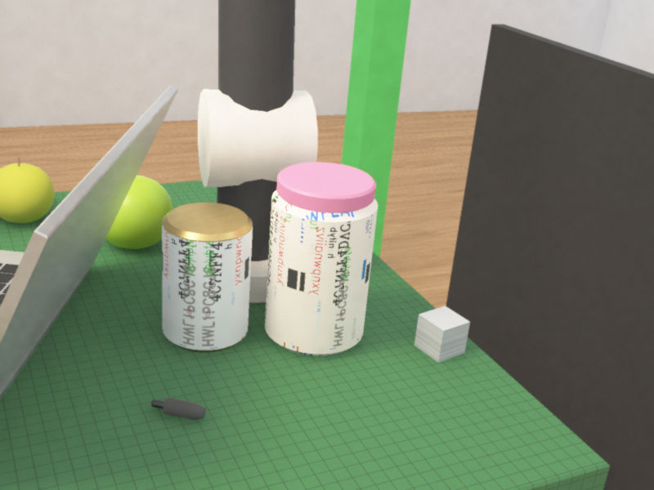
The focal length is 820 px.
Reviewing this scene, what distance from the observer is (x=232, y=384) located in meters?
0.66

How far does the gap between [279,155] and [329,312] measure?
0.493 feet

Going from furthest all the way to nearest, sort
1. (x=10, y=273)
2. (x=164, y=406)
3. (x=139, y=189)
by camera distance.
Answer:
1. (x=139, y=189)
2. (x=10, y=273)
3. (x=164, y=406)

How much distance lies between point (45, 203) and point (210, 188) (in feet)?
0.72

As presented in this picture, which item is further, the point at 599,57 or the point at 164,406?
the point at 599,57

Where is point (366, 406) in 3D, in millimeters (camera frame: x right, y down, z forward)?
(31, 127, 646)

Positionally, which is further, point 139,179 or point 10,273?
point 139,179

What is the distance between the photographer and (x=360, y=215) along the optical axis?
0.66 metres

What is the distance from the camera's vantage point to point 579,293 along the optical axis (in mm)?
1061

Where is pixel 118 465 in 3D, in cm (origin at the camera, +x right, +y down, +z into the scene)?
(-14.2, 15.0, 56.1)

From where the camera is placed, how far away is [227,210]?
27.44 inches

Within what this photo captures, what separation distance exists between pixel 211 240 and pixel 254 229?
0.399 ft

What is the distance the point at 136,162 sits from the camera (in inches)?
28.03

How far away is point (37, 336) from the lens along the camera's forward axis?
0.65 metres

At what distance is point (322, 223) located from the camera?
64.6cm

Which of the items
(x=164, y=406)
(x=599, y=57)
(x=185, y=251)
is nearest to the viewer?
(x=164, y=406)

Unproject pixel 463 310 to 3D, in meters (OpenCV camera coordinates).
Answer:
(0.217, 0.104, 1.307)

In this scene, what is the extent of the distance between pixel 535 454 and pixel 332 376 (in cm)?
17.2

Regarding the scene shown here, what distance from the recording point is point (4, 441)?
574mm

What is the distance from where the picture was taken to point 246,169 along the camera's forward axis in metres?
0.73

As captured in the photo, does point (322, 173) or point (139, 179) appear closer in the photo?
point (322, 173)

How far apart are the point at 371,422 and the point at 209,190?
48.6 centimetres

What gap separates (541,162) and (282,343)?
54.7 centimetres
